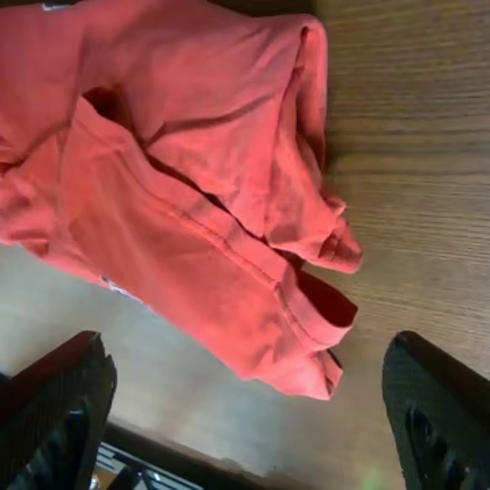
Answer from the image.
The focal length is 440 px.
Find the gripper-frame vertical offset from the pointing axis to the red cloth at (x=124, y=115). Up: 3.7 centimetres
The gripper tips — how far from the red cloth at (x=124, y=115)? About 17.6 centimetres
